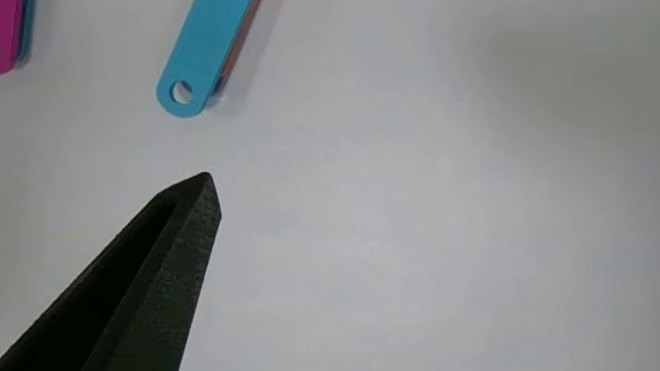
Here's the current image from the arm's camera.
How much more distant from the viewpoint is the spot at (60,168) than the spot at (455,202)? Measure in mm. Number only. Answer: 44
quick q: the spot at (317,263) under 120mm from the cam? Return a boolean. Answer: False
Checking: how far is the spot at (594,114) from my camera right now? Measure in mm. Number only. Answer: 268
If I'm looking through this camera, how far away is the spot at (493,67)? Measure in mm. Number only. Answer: 276
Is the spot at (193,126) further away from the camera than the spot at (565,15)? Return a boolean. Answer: True
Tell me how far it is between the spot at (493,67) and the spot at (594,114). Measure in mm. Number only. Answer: 43
